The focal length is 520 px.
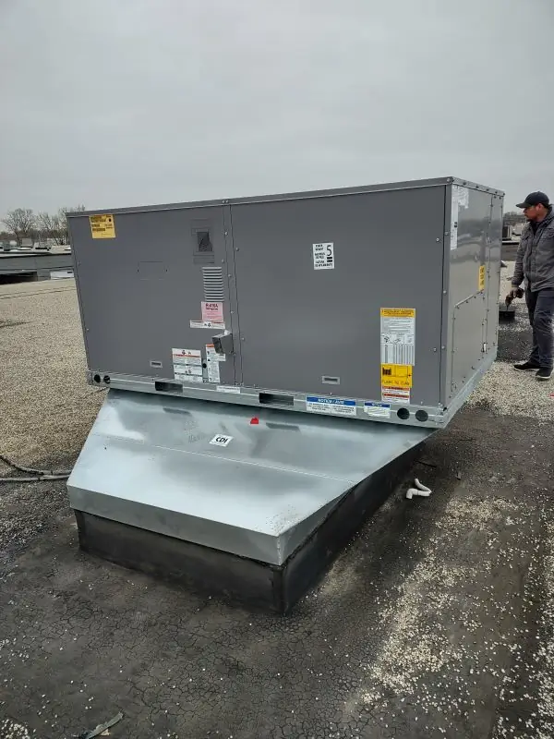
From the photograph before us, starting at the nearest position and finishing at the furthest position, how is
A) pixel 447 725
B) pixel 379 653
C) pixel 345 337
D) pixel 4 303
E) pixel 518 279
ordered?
pixel 447 725 → pixel 379 653 → pixel 345 337 → pixel 518 279 → pixel 4 303

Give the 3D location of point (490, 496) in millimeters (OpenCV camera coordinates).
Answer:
(1377, 818, 3326)

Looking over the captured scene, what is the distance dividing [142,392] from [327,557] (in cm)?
154

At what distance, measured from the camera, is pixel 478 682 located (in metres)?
1.93

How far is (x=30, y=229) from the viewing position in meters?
58.5

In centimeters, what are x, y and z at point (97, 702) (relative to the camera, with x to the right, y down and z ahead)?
(-67, 124, 193)

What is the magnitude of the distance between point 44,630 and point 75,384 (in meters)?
4.26

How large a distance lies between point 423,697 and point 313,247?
193 cm

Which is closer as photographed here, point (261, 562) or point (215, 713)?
point (215, 713)

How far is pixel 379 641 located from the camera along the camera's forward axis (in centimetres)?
215

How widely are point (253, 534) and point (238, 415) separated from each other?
896 mm

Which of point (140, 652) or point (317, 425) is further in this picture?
point (317, 425)

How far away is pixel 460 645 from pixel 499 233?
2574 mm

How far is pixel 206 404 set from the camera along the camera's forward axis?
3141 mm

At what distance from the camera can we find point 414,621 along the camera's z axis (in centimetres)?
226

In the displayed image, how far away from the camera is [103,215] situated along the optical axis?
3027mm

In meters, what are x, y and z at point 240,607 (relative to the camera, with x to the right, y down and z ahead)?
(-0.17, 1.11, 2.40)

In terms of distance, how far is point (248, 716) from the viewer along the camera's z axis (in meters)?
1.84

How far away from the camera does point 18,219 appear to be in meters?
59.8

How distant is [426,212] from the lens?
2.24 meters

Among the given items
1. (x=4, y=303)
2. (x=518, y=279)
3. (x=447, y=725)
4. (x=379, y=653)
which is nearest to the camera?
(x=447, y=725)

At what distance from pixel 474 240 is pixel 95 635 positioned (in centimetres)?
266

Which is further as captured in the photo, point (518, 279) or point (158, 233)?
point (518, 279)
